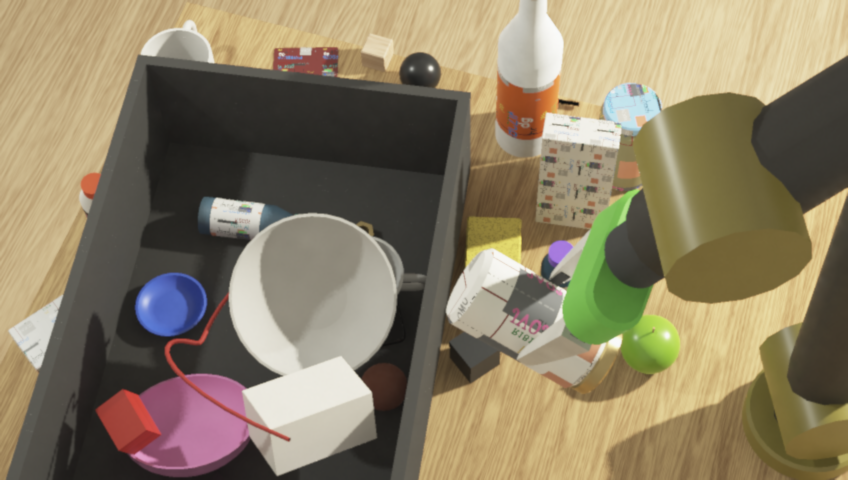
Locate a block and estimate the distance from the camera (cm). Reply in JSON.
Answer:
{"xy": [128, 422], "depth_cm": 161.6}

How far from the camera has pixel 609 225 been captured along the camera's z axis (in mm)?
1251

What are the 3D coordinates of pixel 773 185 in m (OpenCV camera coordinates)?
(0.250, -0.039, 1.078)

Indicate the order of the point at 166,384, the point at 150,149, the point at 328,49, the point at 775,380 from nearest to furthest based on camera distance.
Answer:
the point at 775,380 → the point at 166,384 → the point at 150,149 → the point at 328,49

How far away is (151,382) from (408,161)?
16.41 inches

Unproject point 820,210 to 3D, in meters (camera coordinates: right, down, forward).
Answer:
(0.490, -0.036, 1.861)

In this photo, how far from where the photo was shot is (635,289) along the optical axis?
4.048 feet

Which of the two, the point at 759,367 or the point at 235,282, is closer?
the point at 235,282

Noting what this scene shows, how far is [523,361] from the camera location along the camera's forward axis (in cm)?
136.9

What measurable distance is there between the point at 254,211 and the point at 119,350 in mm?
230

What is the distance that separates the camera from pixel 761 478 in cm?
168.8

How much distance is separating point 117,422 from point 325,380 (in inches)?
9.16

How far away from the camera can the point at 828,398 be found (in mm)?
1560

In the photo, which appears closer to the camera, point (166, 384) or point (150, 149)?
point (166, 384)

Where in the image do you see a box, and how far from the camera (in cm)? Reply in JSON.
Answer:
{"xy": [576, 169], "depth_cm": 174.4}

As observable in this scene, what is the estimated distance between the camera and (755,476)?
168.9 centimetres

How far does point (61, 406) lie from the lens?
64.25 inches

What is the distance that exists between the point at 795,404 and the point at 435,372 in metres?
0.410

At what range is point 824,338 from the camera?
1468 millimetres
